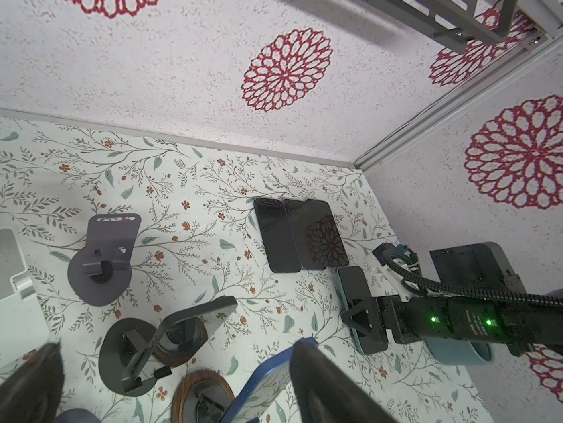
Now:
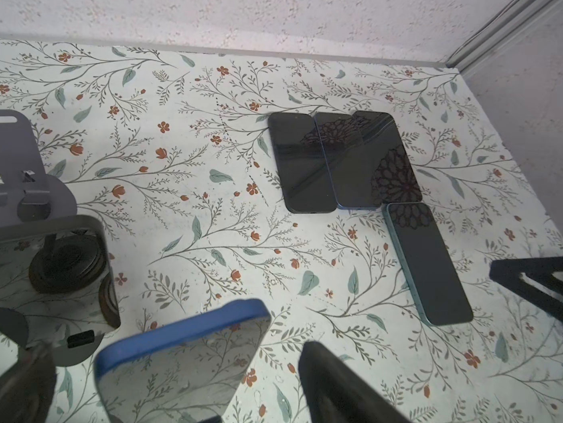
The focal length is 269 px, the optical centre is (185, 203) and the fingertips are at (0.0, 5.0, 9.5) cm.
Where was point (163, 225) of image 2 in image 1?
[193, 282]
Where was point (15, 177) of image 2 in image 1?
[112, 252]
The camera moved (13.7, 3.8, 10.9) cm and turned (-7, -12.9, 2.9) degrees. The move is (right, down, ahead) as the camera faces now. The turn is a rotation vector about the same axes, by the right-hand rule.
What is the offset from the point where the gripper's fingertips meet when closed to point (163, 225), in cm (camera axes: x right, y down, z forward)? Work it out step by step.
Same point in image 1: (193, 282)
Lens distortion: small
Without the rotation = (193, 282) rotated by (7, 12.9, -2.9) degrees = (257, 247)
Shift in x = 257 - 163 = 94 px
Pixels from centre = 257 - 185 = 72 px
Depth = (focal length * move right - pixels from centre * move ahead) / shift = (269 * 13.7 - 72 * 10.9) / 94 = (3685.3 - 784.8) / 94 = 2900.5 / 94 = 30.9 cm
Right of the camera ~ -2.5 cm
Down from the camera ~ 2.3 cm
Offset = (right, down, depth) - fingertips = (-2.5, 2.3, 30.9) - (0.0, 5.0, 9.5) = (-2.5, -2.7, 21.4) cm
Would closing now pinch that exact spot? no
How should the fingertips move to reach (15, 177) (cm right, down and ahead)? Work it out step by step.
Same point in image 1: (112, 252)
Lens distortion: small
Without the rotation = (112, 252) rotated by (7, 12.9, -2.9) degrees = (177, 219)
Shift in x = 177 - 15 = 162 px
Pixels from centre = 177 - 185 = -8 px
Depth = (focal length * move right - pixels from centre * move ahead) / shift = (269 * 13.7 - (-8) * 10.9) / 162 = (3685.3 - (-87.2)) / 162 = 3772.5 / 162 = 23.3 cm
Right of the camera ~ -14.6 cm
Down from the camera ~ -2.1 cm
Offset = (right, down, depth) - fingertips = (-14.6, -2.1, 23.3) - (0.0, 5.0, 9.5) = (-14.6, -7.1, 13.8) cm
Would closing now pinch that exact spot? no
